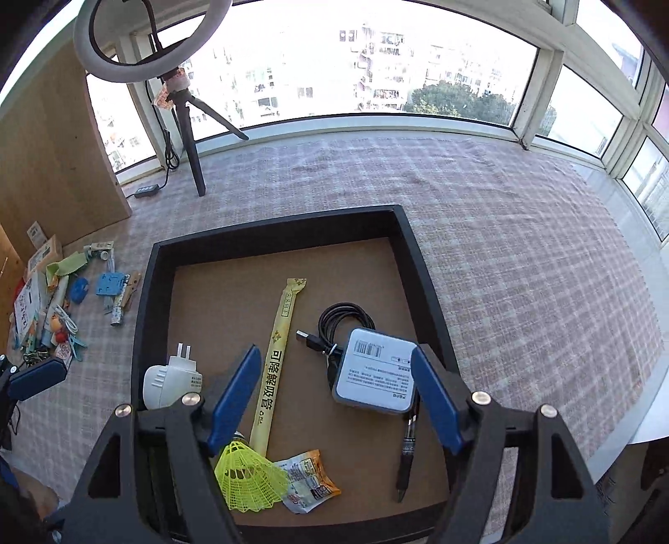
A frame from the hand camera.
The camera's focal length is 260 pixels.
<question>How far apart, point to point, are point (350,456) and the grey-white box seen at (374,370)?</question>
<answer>9.3 cm</answer>
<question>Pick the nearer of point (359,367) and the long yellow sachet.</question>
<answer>point (359,367)</answer>
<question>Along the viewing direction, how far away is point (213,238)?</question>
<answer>27.9 cm</answer>
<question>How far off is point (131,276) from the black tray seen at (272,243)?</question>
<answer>22.6 cm</answer>
